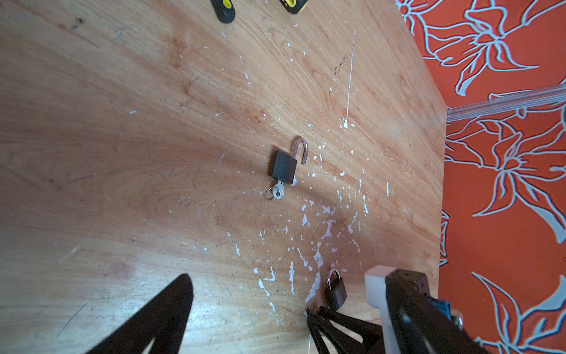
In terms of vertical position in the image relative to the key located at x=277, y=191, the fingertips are further down.
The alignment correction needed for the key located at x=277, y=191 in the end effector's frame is 1 cm left and 4 cm down.
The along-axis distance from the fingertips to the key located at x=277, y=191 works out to 13 cm.
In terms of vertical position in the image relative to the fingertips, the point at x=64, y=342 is further down.
